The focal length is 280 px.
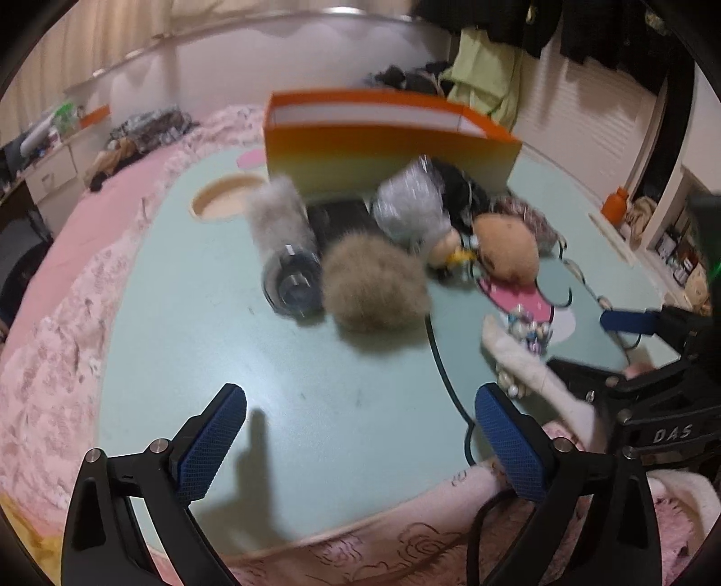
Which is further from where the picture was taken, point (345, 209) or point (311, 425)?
point (345, 209)

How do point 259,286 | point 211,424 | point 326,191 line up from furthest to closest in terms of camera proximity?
1. point 326,191
2. point 259,286
3. point 211,424

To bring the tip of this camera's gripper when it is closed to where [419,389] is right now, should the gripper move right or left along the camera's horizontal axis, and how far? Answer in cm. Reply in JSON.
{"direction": "right", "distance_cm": 3.0}

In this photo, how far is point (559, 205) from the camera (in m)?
0.28

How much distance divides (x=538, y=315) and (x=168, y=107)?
1530 millimetres

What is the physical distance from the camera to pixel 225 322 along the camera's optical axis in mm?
146

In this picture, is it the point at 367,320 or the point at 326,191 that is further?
the point at 326,191

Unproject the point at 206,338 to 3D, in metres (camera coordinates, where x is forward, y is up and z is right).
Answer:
(0.139, -0.018, -0.087)

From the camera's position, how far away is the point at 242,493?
0.10 m

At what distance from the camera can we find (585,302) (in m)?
0.19

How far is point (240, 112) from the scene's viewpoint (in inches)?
29.69

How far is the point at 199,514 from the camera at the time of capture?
0.280ft

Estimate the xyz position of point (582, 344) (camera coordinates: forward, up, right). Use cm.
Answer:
(16.1, -3.0, 17.0)

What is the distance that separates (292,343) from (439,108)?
32.2 cm

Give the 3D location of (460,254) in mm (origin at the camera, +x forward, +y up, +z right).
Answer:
(158, 31, 60)

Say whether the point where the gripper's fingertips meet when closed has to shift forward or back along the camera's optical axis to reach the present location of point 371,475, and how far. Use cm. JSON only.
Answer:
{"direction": "back", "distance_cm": 2.3}

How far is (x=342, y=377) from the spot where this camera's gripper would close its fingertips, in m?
0.009

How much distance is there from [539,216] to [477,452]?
0.687 feet

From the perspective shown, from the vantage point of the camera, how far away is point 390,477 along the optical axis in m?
0.11

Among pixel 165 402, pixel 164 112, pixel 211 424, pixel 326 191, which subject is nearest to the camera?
pixel 211 424

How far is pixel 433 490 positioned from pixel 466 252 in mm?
133

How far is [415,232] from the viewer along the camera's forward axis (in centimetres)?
15.4

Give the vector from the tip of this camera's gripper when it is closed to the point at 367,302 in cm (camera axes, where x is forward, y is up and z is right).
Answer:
(-0.8, 3.6, 0.3)

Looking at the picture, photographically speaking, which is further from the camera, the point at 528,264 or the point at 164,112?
the point at 164,112

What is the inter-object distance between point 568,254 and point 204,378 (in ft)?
1.05

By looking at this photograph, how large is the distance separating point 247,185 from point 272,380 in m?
0.20

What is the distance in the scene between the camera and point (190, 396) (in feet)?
0.39
